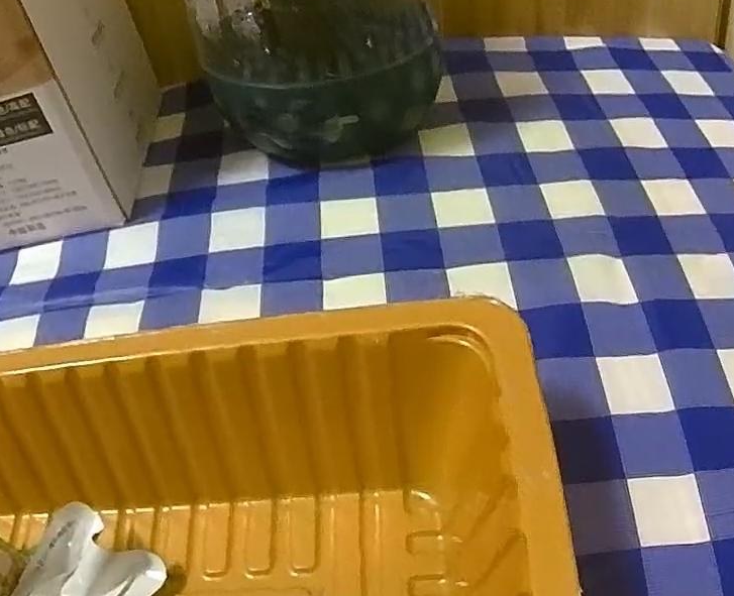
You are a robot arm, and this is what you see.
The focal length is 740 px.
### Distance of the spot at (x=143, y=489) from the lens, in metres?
0.258 metres

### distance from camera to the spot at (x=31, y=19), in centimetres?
29.5 centimetres

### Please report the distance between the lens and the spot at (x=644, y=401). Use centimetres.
27.8 centimetres

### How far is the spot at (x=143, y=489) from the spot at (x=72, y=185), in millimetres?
176 millimetres

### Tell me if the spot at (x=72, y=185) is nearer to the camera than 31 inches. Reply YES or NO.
YES

